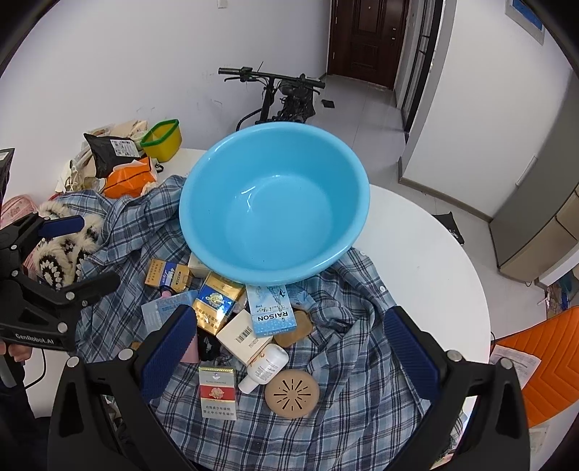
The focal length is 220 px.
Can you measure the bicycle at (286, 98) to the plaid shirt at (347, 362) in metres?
1.509 m
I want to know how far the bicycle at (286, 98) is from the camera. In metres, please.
1.265 m
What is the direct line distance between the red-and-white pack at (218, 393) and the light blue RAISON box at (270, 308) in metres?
0.160 m
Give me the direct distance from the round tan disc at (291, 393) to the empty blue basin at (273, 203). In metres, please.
0.352 m
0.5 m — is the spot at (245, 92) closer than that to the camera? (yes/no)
no
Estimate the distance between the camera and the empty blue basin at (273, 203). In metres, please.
0.450 m
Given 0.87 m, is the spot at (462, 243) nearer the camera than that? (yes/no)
no
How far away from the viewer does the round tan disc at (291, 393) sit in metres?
0.274 m
